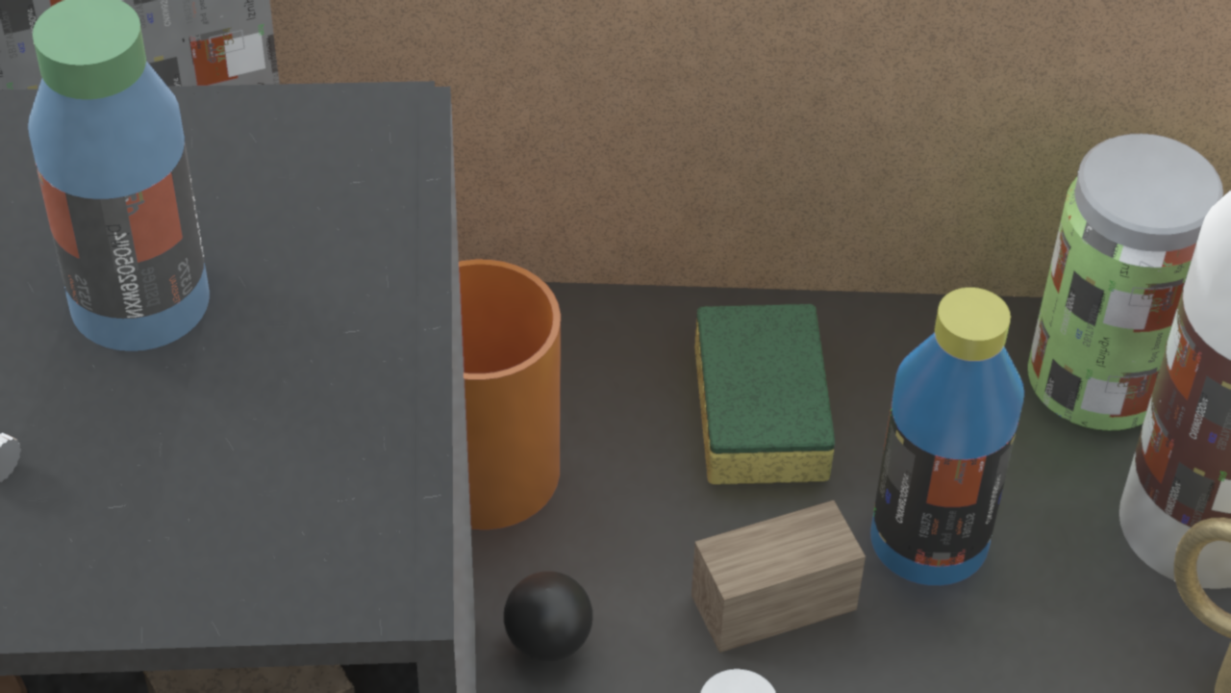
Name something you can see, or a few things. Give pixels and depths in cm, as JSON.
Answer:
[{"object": "sponge", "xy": [763, 395], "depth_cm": 110.4}]

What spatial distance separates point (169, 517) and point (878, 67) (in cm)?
50.3

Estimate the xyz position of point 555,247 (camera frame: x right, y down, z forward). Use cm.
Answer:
(-3.0, -5.0, 117.3)

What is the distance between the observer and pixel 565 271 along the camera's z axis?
118.6cm

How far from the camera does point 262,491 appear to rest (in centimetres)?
68.9

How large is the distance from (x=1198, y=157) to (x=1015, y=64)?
94 mm

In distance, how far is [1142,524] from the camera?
1069mm

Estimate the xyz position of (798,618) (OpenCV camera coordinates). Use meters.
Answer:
(0.083, 0.123, 1.046)

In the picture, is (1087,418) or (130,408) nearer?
(130,408)

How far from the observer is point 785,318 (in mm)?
1138

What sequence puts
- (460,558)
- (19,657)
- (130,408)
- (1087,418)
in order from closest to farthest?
1. (19,657)
2. (130,408)
3. (460,558)
4. (1087,418)

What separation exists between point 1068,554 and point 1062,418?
0.084m

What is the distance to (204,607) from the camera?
2.168 feet

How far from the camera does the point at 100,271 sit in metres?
0.699

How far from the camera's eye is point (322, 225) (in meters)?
0.763

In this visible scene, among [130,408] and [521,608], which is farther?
[521,608]

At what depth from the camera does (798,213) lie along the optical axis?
1150mm

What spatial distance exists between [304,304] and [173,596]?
0.117m
